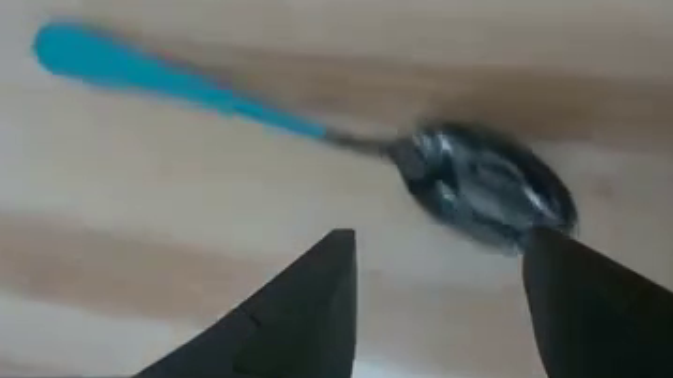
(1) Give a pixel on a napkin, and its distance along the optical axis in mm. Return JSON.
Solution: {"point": null, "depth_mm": null}
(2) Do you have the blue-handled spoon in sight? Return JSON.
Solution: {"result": true}
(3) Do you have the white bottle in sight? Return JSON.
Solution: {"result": false}
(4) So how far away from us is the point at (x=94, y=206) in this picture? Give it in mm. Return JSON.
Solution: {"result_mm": 229}
